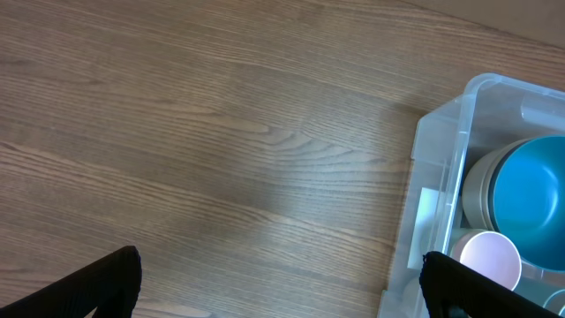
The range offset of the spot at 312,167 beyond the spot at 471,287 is 0.365 m.
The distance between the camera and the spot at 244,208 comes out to 0.426 m.
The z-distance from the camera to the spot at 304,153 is 0.436 m.
